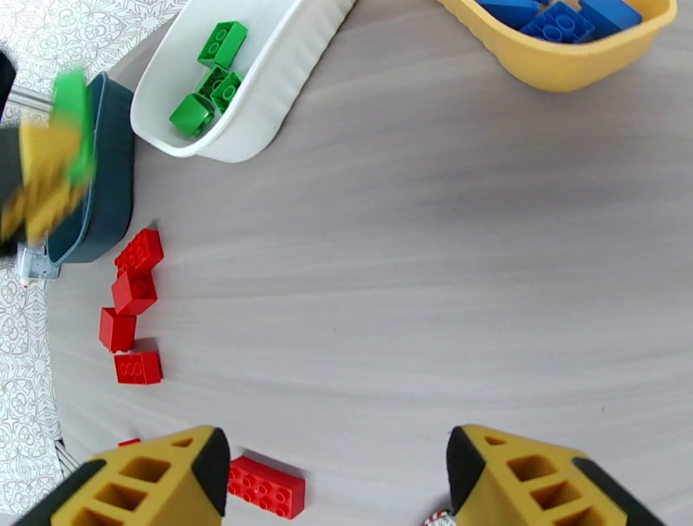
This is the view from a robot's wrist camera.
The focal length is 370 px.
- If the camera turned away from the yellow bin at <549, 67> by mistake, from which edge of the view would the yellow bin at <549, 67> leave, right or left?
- right
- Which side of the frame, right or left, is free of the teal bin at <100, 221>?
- right
